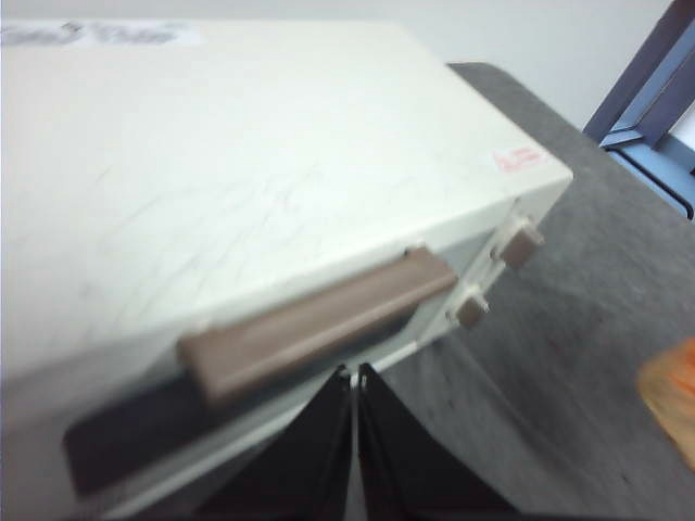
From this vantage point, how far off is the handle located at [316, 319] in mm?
206 millimetres

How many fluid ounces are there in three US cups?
There are 24 US fluid ounces in three US cups.

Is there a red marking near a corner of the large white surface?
Yes, there is a red marking near a corner of the white surface.

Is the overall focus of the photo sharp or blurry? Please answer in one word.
Blurry

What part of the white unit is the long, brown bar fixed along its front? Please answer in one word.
Handle

